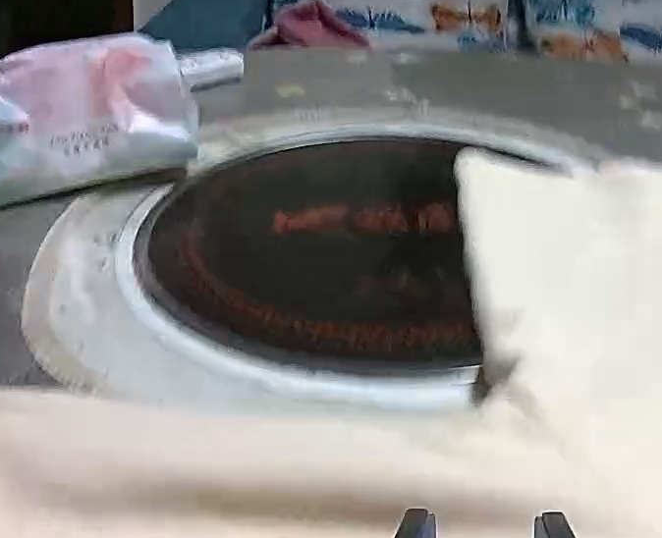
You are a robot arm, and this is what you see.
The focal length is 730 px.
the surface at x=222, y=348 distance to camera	256 millimetres
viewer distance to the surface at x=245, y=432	195 millimetres
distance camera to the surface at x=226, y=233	333 millimetres
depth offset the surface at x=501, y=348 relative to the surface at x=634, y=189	-113 millimetres
